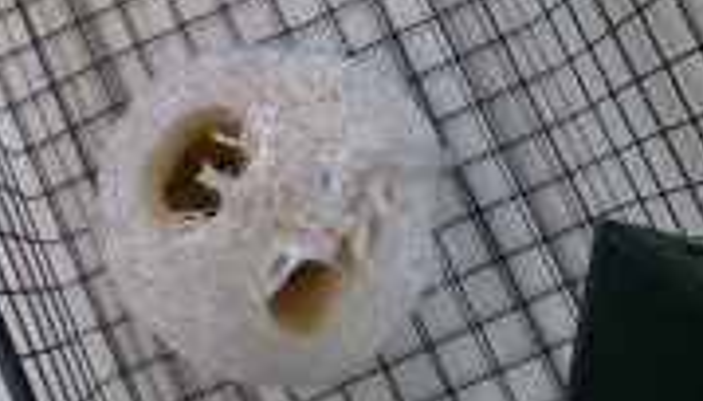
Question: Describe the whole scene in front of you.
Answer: A round, off-white loofah slice with a fibrous texture and two obvious dark openings lies on a black wire grid. A pale surface is visible through the gaps in the wire. A dark green, straight-edged object fills the lower right corner, and the image is somewhat blurry.

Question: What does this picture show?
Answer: It shows a round, pale loofah slice with holes through it, resting in a black wire mesh basket or rack, with a dark green object at the lower right.

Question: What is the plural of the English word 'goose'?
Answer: Geese

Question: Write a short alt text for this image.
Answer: A pale, round loofah slice on a black wire grid.

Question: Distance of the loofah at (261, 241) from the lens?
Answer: about 0.150 m

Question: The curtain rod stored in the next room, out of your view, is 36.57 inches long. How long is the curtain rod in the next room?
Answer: 36.57 inches

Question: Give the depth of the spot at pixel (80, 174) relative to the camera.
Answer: about 0.222 m

